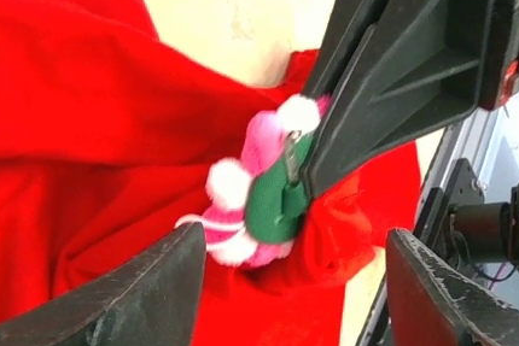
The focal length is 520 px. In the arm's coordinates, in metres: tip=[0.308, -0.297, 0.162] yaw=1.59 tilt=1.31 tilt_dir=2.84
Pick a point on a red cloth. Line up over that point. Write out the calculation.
Red cloth: at (17, 130)
Spot straight below the gripper: (221, 246)
Error right in the image ≈ -0.035 m
Error up in the image ≈ 0.052 m
Image right, in the arm's axes = (cos(yaw), sin(yaw)) = (cos(1.59), sin(1.59)) = (-0.019, 1.000)
Image up, in the arm's axes = (-sin(yaw), cos(yaw)) = (-1.000, -0.019)
Move = error right × image right + error up × image up = -0.035 × (-0.019, 1.000) + 0.052 × (-1.000, -0.019) = (-0.051, -0.036) m
Target = tip + move = (0.308, -0.297) + (-0.051, -0.036) = (0.257, -0.333) m
Distance to move = √((-0.051)² + (-0.036)²) = 0.062 m
Already lined up (within 0.02 m)? 0.062 ≥ 0.02, so no
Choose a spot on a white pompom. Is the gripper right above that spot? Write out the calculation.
White pompom: at (229, 179)
Spot straight below the gripper: (221, 246)
Error right in the image ≈ -0.007 m
Error up in the image ≈ 0.019 m
Image right, in the arm's axes = (cos(yaw), sin(yaw)) = (cos(1.59), sin(1.59)) = (-0.019, 1.000)
Image up, in the arm's axes = (-sin(yaw), cos(yaw)) = (-1.000, -0.019)
Move = error right × image right + error up × image up = -0.007 × (-0.019, 1.000) + 0.019 × (-1.000, -0.019) = (-0.019, -0.007) m
Target = tip + move = (0.308, -0.297) + (-0.019, -0.007) = (0.289, -0.304) m
Distance to move = √((-0.019)² + (-0.007)²) = 0.02025 m
Lined up (within 0.02 m)? 0.02025 ≥ 0.02, so no
